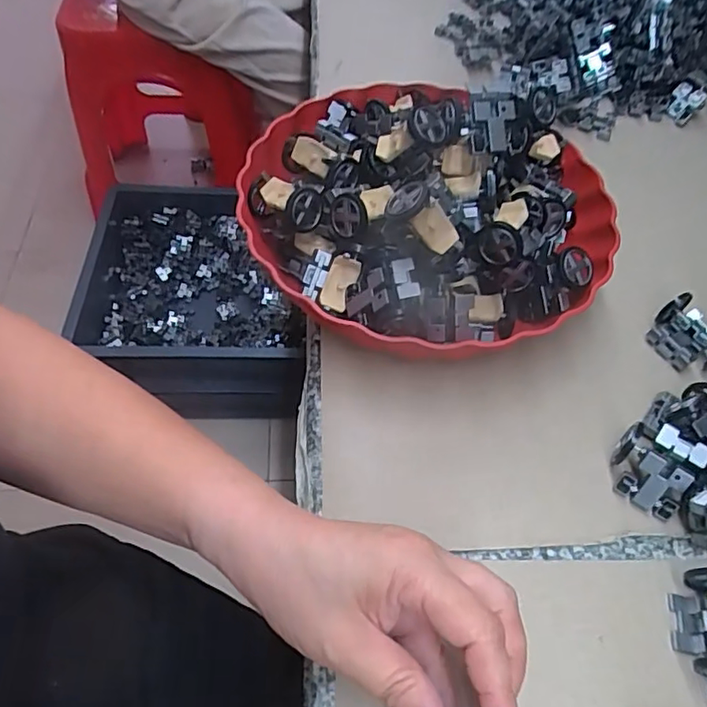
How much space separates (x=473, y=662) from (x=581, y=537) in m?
0.13

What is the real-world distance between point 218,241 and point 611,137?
92.3 centimetres

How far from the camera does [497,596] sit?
0.24m

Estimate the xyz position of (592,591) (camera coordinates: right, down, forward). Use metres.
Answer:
(0.124, 0.123, 0.291)

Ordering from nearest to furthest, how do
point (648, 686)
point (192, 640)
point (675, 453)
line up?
point (648, 686) → point (675, 453) → point (192, 640)

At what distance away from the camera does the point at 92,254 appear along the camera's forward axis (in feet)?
4.08

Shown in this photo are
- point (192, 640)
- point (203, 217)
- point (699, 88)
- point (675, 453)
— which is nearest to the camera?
point (675, 453)

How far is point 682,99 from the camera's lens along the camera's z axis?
535mm

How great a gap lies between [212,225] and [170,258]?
0.387 feet

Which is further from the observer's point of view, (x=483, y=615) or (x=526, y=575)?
(x=526, y=575)

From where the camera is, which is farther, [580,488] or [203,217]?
[203,217]

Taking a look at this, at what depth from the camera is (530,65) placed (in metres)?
0.55

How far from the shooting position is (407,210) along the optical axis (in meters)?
0.32

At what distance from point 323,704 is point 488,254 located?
0.825 ft

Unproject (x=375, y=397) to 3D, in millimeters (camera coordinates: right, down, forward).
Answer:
(13, 27, 347)

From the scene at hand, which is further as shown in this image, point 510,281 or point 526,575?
point 510,281

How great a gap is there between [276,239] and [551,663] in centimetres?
29.5

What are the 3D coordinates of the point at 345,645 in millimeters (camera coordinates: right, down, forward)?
(-3, 114, 219)

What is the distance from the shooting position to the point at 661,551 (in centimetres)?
30.9

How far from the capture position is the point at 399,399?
345mm

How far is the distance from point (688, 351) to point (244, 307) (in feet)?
3.10

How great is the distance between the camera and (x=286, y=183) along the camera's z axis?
37.7 cm

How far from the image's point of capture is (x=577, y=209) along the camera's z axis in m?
0.41
